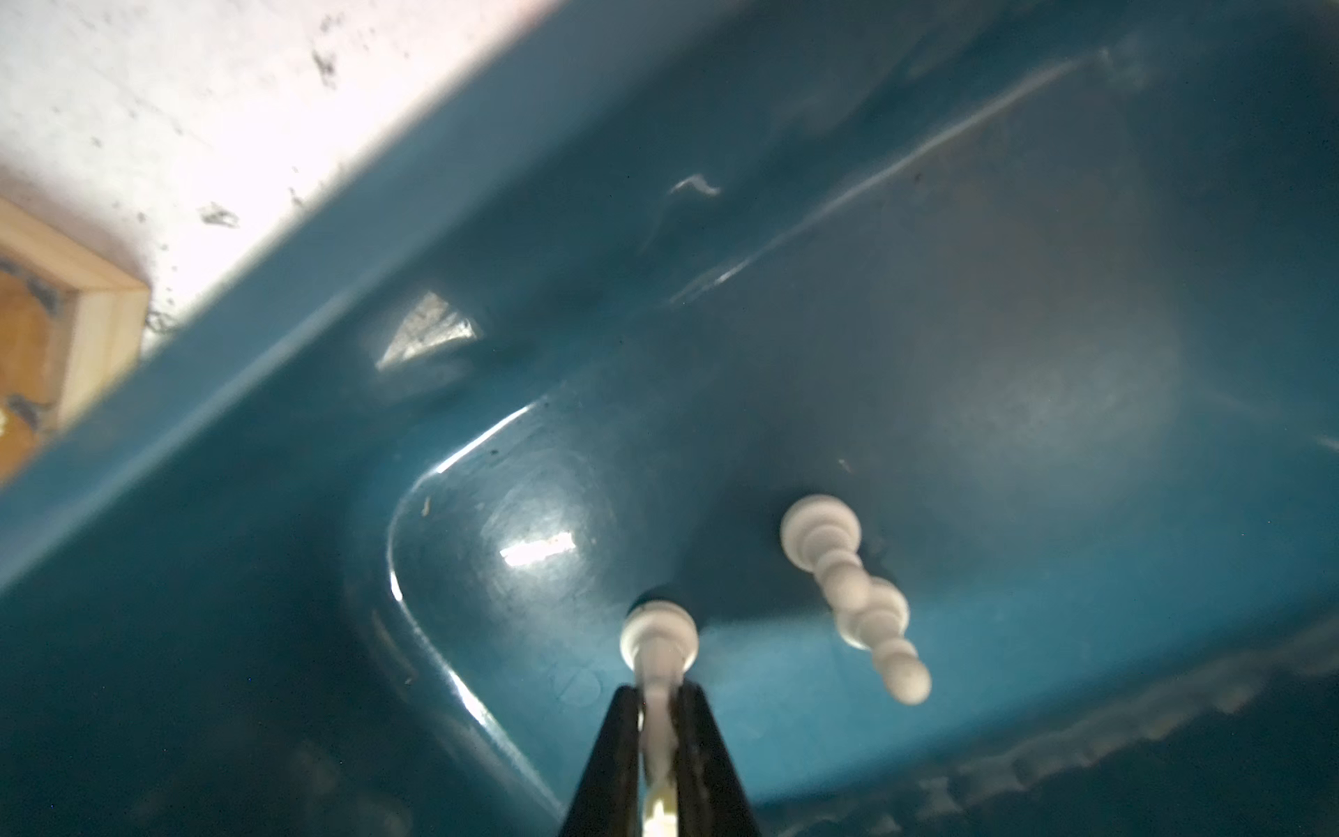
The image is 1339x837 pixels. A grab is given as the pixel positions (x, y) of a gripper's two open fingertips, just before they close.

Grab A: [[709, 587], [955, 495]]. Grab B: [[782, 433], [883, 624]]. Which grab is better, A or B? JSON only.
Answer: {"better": "A", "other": "blocked"}

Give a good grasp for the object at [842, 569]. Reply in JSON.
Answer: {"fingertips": [[722, 617], [930, 442]]}

